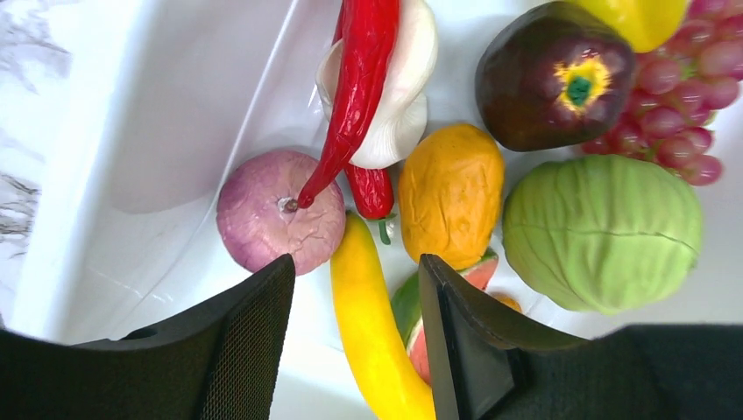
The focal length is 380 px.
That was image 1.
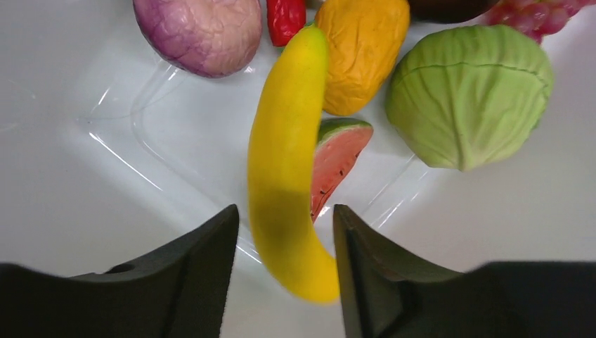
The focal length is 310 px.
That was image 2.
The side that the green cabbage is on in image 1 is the right.
